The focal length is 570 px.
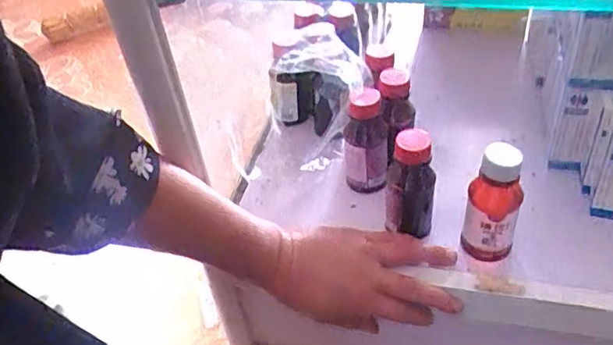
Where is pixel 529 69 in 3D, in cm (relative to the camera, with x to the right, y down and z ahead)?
(33.6, -15.5, 86.0)

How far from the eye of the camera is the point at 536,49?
31.21 inches

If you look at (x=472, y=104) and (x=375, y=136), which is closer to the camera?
(x=375, y=136)

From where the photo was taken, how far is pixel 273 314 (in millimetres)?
577

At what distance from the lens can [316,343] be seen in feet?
1.945

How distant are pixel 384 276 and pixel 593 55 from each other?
0.925 ft

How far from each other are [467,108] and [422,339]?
26.42 inches

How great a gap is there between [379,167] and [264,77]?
0.581ft

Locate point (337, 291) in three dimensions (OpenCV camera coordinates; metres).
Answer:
(0.025, 0.098, 0.470)

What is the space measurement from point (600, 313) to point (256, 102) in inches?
14.91

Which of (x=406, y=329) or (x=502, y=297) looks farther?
(x=406, y=329)

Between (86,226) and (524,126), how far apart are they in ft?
1.582

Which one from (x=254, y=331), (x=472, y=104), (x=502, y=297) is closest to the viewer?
(x=502, y=297)

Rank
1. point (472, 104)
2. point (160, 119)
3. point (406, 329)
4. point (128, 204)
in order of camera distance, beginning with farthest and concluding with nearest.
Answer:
point (472, 104) → point (406, 329) → point (160, 119) → point (128, 204)

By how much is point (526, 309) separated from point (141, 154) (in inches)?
12.87

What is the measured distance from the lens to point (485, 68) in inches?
37.97

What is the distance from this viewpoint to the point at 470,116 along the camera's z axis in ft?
3.690

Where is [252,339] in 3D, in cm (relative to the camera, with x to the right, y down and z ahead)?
(-5.9, 18.1, 62.3)

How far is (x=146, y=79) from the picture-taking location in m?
0.399

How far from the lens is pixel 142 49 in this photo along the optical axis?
0.380m

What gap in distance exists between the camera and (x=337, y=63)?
1.795 ft

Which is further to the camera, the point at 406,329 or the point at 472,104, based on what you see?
the point at 472,104

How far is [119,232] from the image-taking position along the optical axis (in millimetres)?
383
